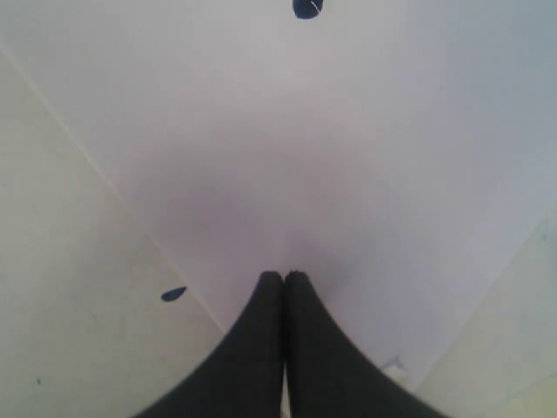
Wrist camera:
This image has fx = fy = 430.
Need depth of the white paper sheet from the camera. 16.3 centimeters
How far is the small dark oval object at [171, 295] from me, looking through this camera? 12.3 centimeters
